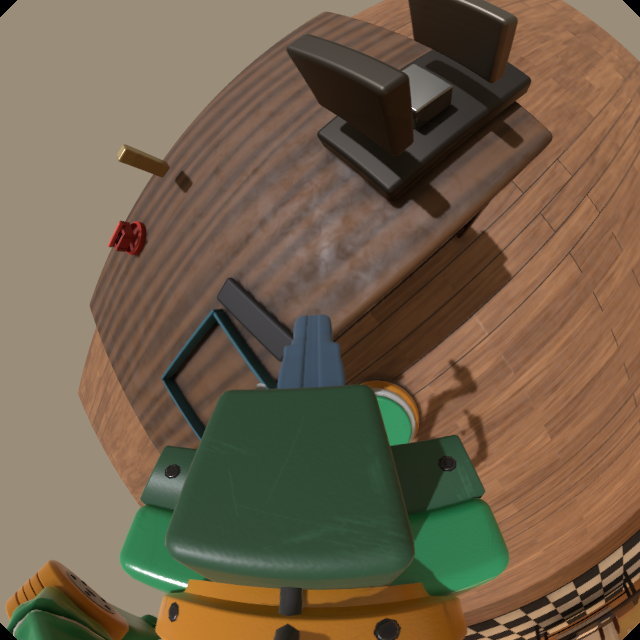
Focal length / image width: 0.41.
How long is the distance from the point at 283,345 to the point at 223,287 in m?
0.167

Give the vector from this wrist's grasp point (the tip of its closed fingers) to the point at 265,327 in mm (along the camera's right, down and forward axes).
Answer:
(-92, 9, 294)

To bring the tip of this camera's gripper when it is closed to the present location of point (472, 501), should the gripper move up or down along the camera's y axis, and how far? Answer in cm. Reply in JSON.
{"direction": "down", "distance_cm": 3.4}

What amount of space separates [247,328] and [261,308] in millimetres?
47

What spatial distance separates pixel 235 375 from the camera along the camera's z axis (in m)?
0.518

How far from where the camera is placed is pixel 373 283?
41.5 cm

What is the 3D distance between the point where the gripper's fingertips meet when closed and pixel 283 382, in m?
0.069

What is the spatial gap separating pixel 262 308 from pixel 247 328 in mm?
48

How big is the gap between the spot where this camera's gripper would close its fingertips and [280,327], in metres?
0.293

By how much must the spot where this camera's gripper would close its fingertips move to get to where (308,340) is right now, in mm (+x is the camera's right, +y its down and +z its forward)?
(-2, 6, -34)

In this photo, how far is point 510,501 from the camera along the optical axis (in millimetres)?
1057

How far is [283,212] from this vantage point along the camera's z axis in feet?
1.499

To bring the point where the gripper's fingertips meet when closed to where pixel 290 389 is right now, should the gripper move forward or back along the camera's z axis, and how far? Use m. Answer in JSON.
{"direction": "back", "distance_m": 0.119}

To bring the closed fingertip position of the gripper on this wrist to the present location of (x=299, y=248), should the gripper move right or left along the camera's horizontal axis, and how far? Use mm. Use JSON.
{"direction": "left", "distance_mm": 32}

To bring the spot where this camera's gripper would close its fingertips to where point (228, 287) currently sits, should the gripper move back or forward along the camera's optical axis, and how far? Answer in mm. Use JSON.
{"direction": "forward", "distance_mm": 315}

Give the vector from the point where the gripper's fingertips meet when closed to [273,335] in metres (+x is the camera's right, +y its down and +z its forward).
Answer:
(-0.077, 0.023, 0.289)

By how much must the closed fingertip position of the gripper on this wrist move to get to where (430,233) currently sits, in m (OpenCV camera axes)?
(0.178, -0.141, 0.209)

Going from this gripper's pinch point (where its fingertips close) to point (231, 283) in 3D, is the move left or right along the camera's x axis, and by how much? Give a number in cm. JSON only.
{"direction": "left", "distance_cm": 16.4}

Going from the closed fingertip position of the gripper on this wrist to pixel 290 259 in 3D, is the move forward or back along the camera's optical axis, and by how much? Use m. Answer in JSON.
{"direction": "forward", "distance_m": 0.290}

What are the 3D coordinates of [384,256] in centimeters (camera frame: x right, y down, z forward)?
(10.2, -10.1, 40.5)
